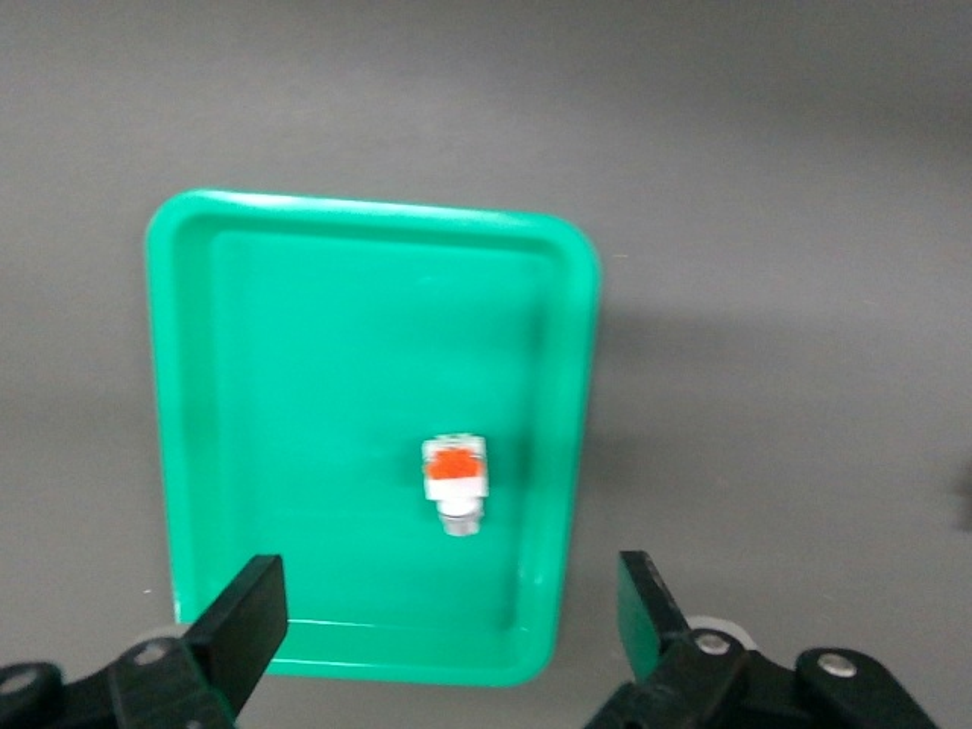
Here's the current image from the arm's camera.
**Need depth of the green tray from the camera. Use m.**
about 0.390 m

**Is the green tray's width bigger than 0.1 m?**
yes

